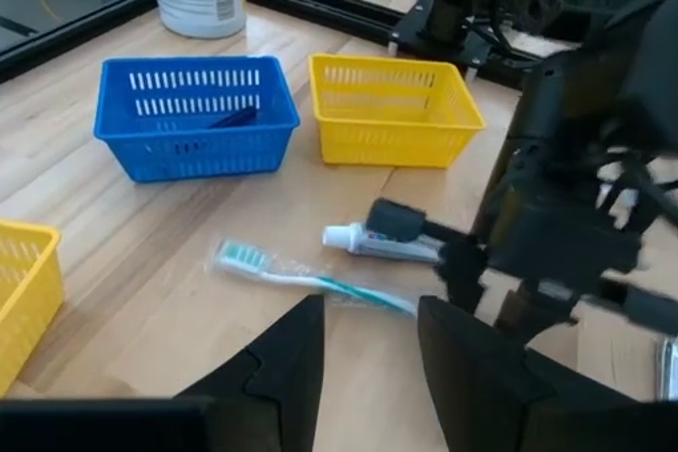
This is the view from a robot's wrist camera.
Question: If the small toothpaste tube located at 364,243 tows the toothbrush located at 241,258 behind it, which way is the pair heading in the image, right or left?
Answer: right

Question: If the toothbrush located at 241,258 were removed, would the number of items to the right of the gripper, from the camera's view, go down?
Answer: no

